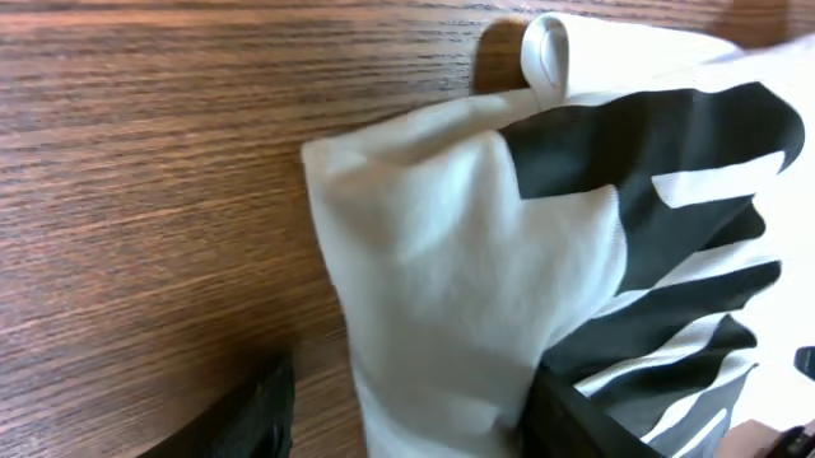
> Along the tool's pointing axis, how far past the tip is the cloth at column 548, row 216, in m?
Approx. 0.007 m
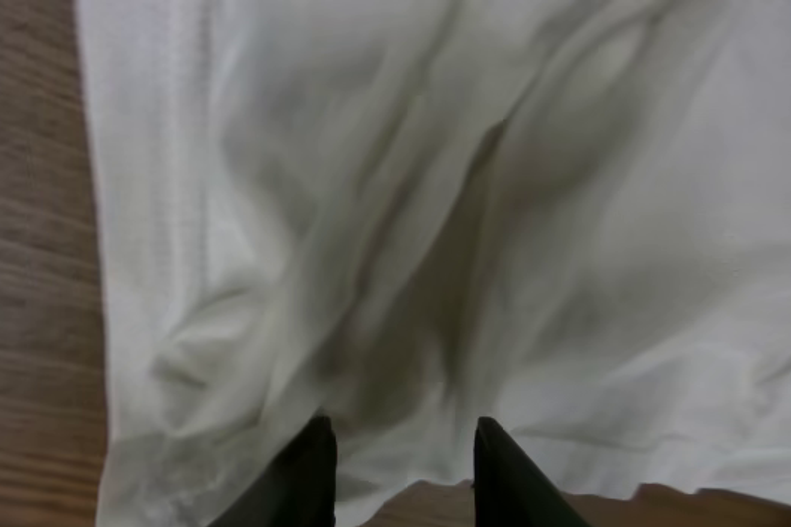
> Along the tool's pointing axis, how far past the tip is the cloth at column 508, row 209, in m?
Approx. 0.047 m
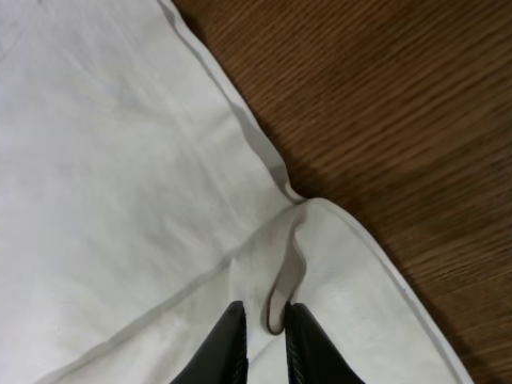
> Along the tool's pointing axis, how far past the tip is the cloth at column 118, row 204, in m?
Approx. 0.087 m
